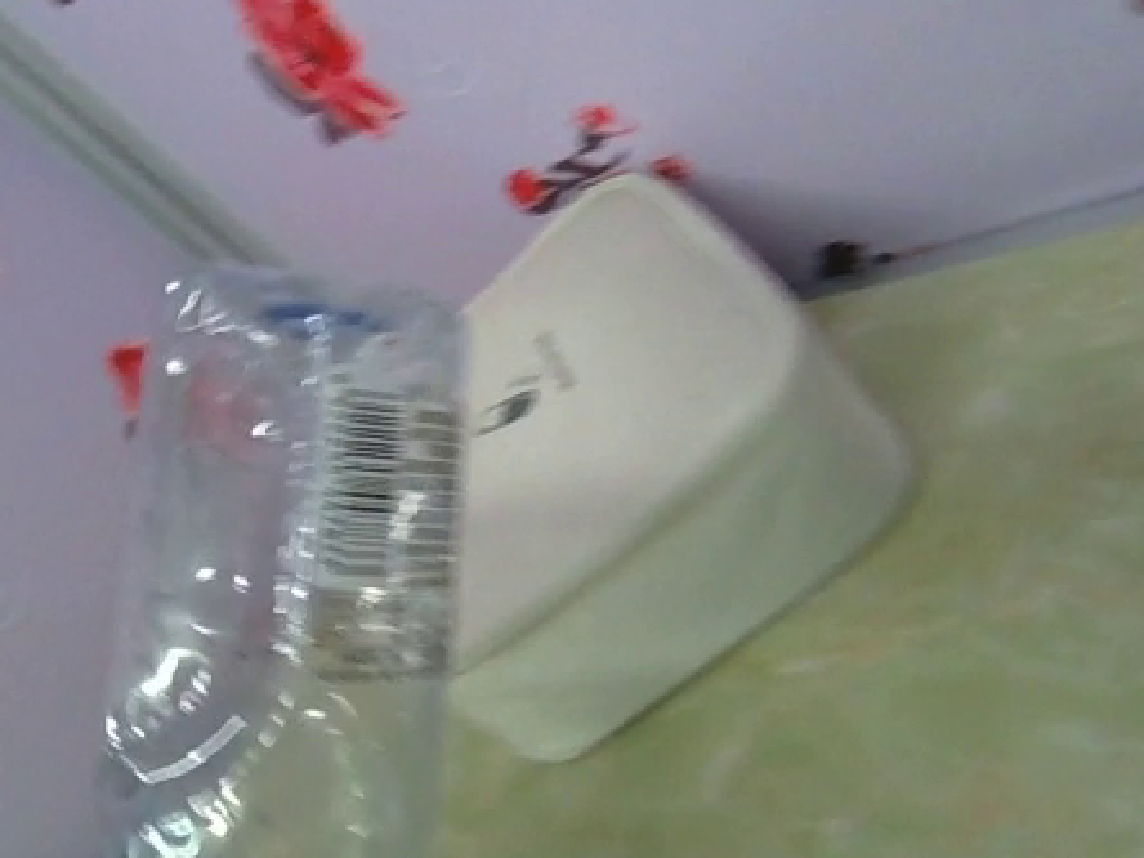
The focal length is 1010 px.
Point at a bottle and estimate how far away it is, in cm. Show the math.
Position in the image: (276, 709)
Endpoints: (108, 717), (441, 754)
Size in pixels = √((441 − 108)² + (754 − 717)²) = 335 px
Real size ≈ 5.2 cm
Distance from the camera = focal length × real size / size in pixels = 1010 × 5.2 / 335 = 15.7 cm
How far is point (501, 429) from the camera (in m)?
0.48
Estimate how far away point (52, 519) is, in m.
0.70
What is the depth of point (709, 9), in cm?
43.9
